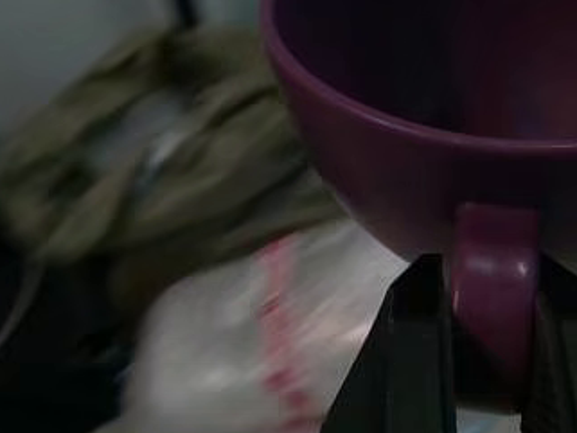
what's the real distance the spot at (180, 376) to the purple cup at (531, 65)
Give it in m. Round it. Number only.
0.88
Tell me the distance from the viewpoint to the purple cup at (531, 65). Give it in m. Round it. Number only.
0.17
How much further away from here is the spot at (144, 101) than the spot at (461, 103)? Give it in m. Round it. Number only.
0.99
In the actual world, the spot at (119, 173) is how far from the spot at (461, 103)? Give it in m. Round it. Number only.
0.87
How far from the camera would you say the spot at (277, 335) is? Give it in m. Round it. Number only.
0.95
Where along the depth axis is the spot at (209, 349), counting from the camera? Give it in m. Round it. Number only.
0.99
